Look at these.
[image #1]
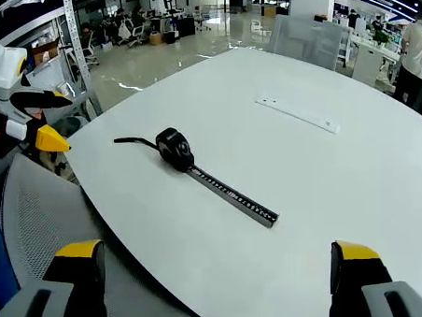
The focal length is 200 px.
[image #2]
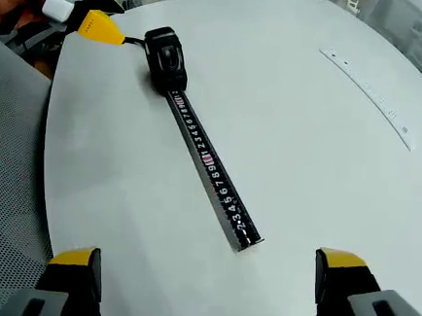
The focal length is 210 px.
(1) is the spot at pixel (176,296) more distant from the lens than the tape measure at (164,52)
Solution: no
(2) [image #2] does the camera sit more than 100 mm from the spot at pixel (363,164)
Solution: yes
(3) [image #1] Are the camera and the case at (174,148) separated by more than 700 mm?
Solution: no
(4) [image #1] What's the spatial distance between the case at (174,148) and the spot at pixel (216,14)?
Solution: 6390 mm
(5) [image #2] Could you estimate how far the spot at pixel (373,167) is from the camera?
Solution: 240 mm
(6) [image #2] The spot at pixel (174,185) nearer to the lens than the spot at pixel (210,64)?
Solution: yes
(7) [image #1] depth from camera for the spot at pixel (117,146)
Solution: 532 mm
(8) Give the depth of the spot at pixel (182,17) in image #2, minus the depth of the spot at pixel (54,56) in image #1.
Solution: -427 mm
